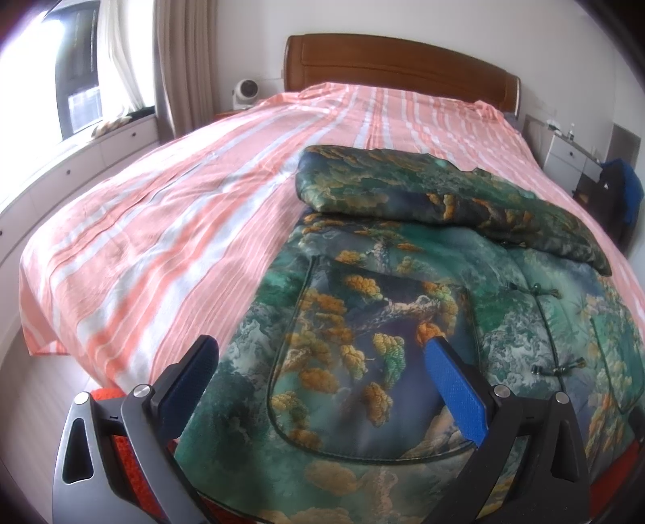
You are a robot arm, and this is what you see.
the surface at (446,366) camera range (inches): 3
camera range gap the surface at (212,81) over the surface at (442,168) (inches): 51
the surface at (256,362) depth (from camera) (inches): 5
